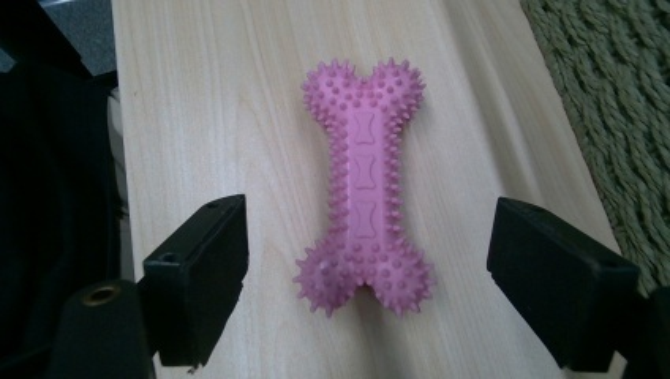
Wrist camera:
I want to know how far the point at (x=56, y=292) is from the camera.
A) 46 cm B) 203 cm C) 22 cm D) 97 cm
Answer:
C) 22 cm
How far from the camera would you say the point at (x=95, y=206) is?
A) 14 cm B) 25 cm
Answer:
B) 25 cm
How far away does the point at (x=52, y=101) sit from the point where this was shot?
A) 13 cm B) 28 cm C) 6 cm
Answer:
B) 28 cm
